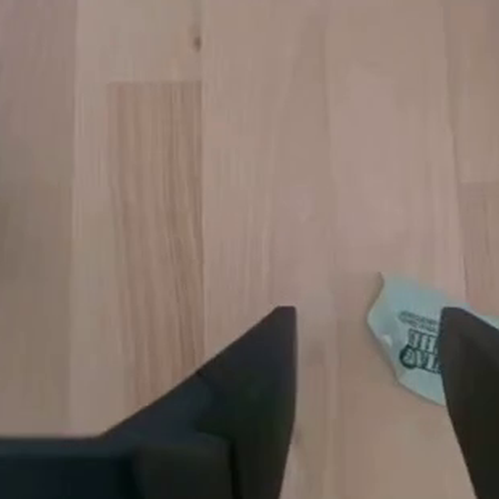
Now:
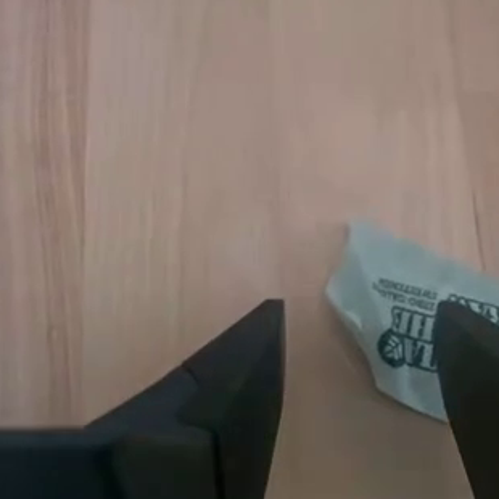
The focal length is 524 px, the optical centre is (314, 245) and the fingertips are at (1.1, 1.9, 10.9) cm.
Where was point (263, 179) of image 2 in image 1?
[325, 241]
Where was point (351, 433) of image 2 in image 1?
[382, 411]
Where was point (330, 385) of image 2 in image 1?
[369, 380]
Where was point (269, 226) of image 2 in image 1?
[329, 274]
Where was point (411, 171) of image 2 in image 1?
[424, 238]
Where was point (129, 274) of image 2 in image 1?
[234, 302]
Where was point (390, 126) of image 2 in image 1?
[410, 205]
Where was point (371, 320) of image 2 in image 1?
[396, 339]
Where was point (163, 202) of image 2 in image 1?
[257, 254]
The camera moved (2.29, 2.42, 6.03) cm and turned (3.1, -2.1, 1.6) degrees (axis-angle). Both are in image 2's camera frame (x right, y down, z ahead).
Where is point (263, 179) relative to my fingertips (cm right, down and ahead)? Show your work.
Same point in image 1: (325, 241)
Lens distortion: small
Corrected for the turn = (325, 241) rotated by (-3.1, 2.1, -1.6) degrees = (345, 269)
Shift in y = 269 − 179 = 90 px
Pixels from centre = 269 − 245 = 24 px
Depth = (focal length × move down − pixels from centre × move ahead) / shift = (524 × 2.42 − 24 × 6.03) / 90 = (1268.08 − 144.72) / 90 = 1123.36 / 90 = 12.5 cm
Right of the camera = (x − centre x) × depth / focal length = (263 − 314) × 12.5 / 524 = -1.2 cm
Down from the camera = (y − centre y) × depth / focal length = (179 − 245) × 12.5 / 524 = -1.6 cm
From the fingertips = (right, down, depth) − fingertips = (-1.2, -1.6, 12.5) − (1.1, 1.9, 10.9) = (-2.3, -3.5, 1.6) cm
Between the fingers? no
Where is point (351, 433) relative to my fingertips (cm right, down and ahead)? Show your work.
Same point in image 1: (382, 411)
Lens distortion: small
Corrected for the turn = (382, 411) rotated by (-3.1, 2.1, -1.6) degrees = (408, 442)
Shift in x = 408 − 351 = 57 px
Pixels from centre = 408 − 314 = 94 px
Depth = (focal length × move right − pixels from centre × move ahead) / shift = (524 × 2.29 − 94 × 6.03) / 57 = (1199.96 − 566.82) / 57 = 633.14 / 57 = 11.1 cm
Right of the camera = (x − centre x) × depth / focal length = (351 − 314) × 11.1 / 524 = 0.8 cm
Down from the camera = (y − centre y) × depth / focal length = (433 − 245) × 11.1 / 524 = 4.0 cm
From the fingertips = (right, down, depth) − fingertips = (0.8, 4.0, 11.1) − (1.1, 1.9, 10.9) = (-0.3, 2.1, 0.2) cm
Between the fingers? no
